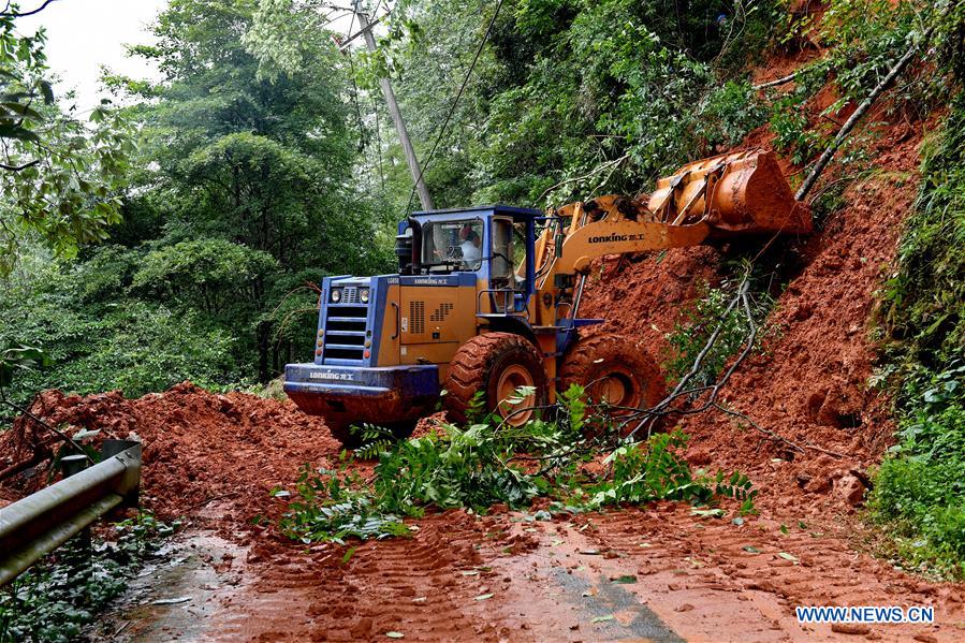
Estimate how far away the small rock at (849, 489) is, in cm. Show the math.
Edges: (833, 489), (866, 489)
Real span ≈ 24.8 cm
Apparent span = 866 - 833 = 33 px
Focal length ≈ 840 px
Depth = focal length * real span / apparent span = 840 * 24.8 / 33 = 631.3 cm
